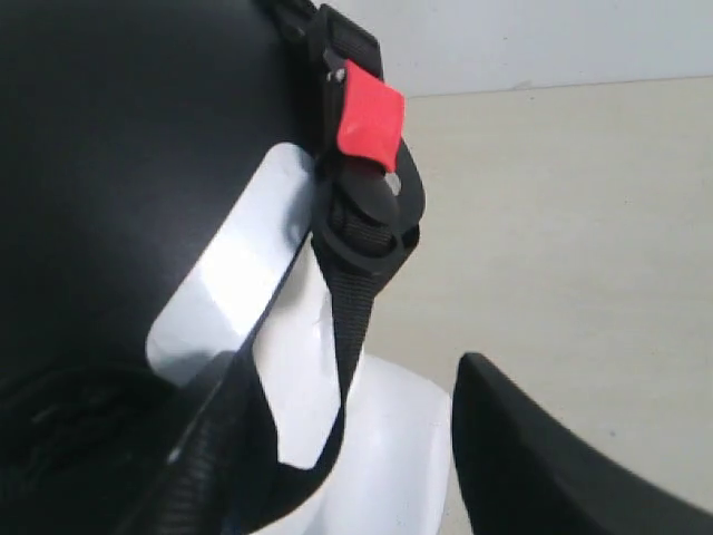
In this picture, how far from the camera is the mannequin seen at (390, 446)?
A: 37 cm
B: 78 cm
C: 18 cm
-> A
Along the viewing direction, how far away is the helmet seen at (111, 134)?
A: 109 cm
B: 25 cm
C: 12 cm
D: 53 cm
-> C
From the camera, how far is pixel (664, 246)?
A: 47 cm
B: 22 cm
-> A
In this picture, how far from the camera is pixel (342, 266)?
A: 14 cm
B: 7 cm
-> A
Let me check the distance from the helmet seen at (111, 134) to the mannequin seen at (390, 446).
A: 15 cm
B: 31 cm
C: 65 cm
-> B
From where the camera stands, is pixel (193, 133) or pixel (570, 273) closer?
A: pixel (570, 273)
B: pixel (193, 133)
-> B
